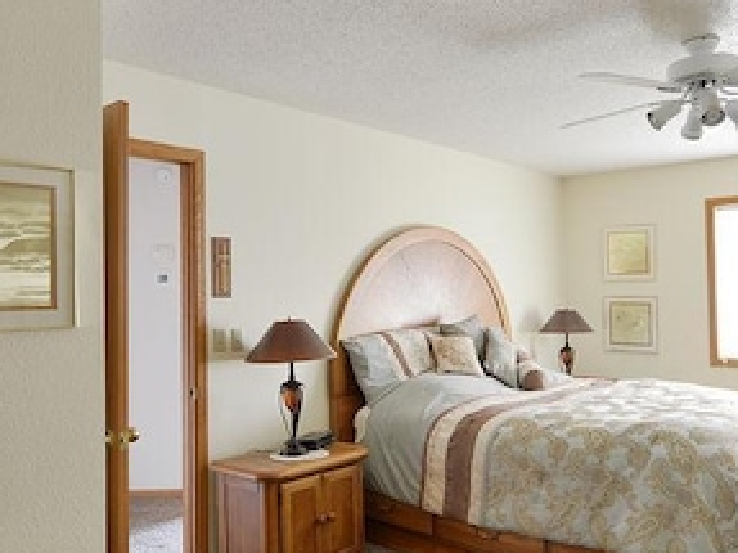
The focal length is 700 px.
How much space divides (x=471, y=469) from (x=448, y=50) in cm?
198

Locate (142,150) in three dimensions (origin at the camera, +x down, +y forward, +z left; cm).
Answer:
(-60, 343, 108)

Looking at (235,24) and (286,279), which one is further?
(286,279)

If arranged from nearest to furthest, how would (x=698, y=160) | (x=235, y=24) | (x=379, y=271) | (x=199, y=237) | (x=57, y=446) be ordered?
(x=57, y=446) → (x=235, y=24) → (x=199, y=237) → (x=379, y=271) → (x=698, y=160)

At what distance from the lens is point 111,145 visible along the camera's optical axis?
93.9 inches

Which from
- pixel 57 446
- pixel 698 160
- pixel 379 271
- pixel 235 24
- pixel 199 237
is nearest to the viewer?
pixel 57 446

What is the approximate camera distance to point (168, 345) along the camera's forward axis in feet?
17.2

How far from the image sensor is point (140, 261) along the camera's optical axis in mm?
5169

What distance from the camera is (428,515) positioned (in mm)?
3647

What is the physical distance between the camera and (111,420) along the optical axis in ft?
7.67

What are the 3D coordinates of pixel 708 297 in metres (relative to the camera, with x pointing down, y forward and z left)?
(0.17, 5.46, -2.73)

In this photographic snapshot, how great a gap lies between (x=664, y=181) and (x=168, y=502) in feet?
15.2

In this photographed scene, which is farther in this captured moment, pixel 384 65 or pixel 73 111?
pixel 384 65

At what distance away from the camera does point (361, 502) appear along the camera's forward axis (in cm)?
367

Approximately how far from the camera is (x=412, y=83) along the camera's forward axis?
360cm

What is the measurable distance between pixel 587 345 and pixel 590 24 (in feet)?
12.9

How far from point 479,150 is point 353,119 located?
4.20ft

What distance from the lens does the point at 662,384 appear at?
4.35 m

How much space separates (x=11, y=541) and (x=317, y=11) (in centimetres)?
206

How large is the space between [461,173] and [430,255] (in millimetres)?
775

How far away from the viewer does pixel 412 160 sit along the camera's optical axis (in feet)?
15.9

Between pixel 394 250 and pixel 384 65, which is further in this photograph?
pixel 394 250

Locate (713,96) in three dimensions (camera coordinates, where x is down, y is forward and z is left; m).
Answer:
(-0.75, 2.88, -1.45)
